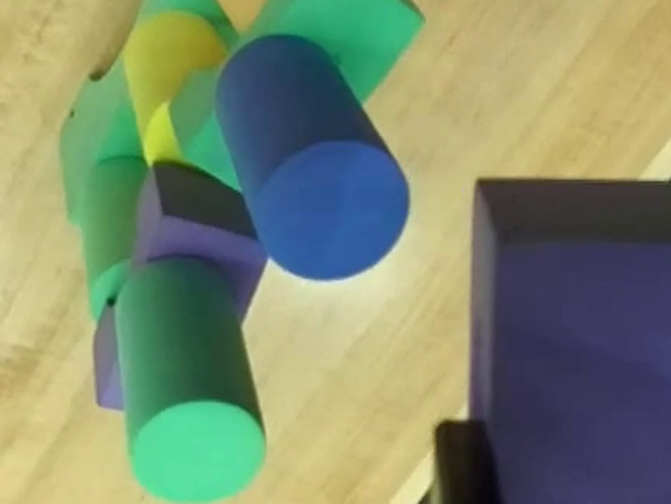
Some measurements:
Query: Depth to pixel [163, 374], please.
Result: 313 mm
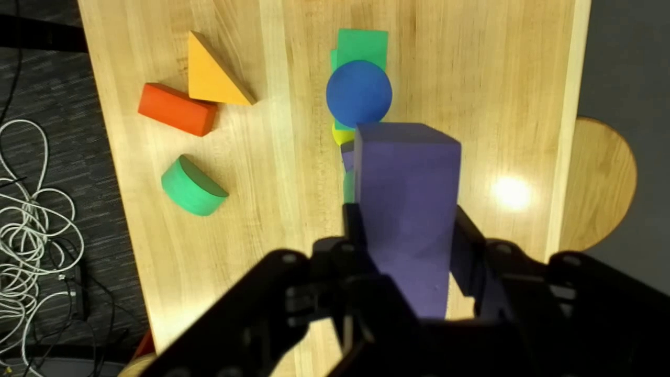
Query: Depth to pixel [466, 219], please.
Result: 155 mm
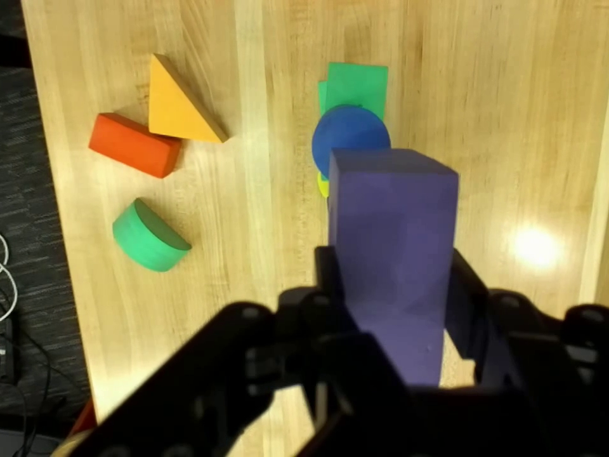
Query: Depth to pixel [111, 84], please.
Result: 475 mm
